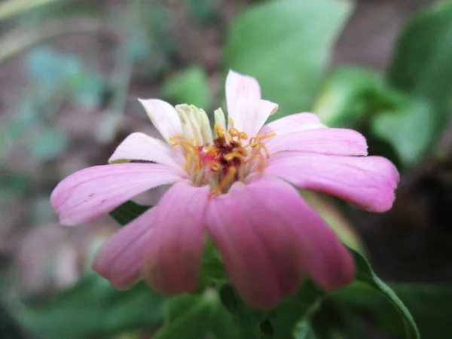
[request] Hey, how wide's the flower disc florets at (218, 150)?
1. 1.2 centimeters 2. 13.2 centimeters 3. 2.7 centimeters 4. 6.0 centimeters
[reply] 1
[request] For this image, determine the depth of the zinnia flower at (229, 197).
1. 9.6 centimeters 2. 18.6 centimeters 3. 4.9 centimeters
[reply] 1
[request] The zinnia flower at (229, 197) length?
1. 21.2 centimeters 2. 10.2 centimeters 3. 5.0 centimeters 4. 43.7 centimeters
[reply] 3
[request] The flower disc florets at (218, 150) — real length?
1. 3.5 centimeters 2. 1.8 centimeters
[reply] 2
